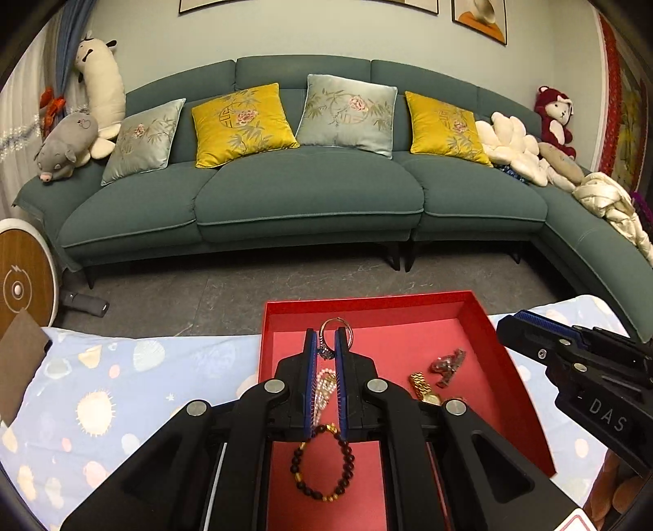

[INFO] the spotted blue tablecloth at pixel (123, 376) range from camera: 20.5 cm
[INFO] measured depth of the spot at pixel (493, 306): 82.8 cm
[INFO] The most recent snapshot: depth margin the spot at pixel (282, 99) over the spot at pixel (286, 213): 28.4 cm
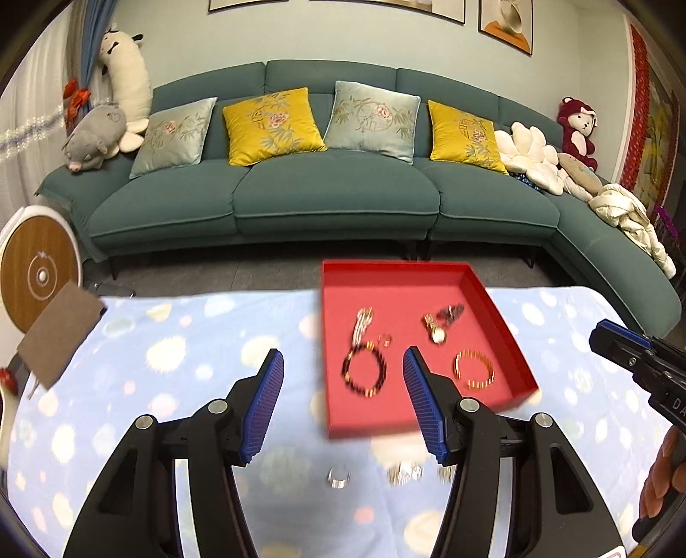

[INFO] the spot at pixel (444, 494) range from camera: 19.0 cm
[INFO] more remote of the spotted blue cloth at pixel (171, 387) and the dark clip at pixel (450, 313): the dark clip
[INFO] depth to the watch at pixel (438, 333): 34.2 cm
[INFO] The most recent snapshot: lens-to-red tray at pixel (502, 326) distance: 31.1 cm
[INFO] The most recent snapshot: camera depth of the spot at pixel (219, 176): 84.3 cm
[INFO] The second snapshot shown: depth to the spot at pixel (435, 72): 111.8 cm
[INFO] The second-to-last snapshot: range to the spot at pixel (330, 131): 92.5 cm
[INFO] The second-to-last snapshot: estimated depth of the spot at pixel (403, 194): 72.1 cm
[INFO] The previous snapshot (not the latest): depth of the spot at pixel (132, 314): 75.1 cm
